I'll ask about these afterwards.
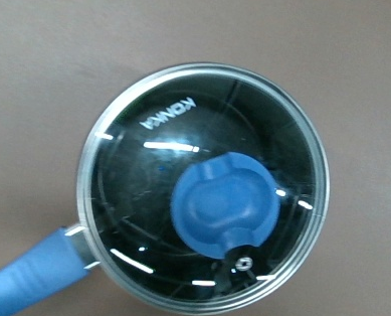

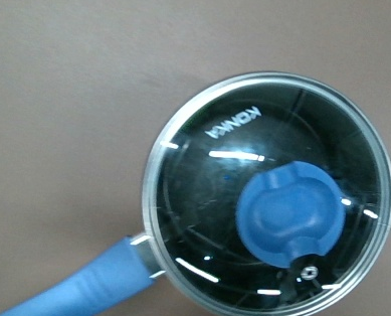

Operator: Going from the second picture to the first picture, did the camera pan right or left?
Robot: right
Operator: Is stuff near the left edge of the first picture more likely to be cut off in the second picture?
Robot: no
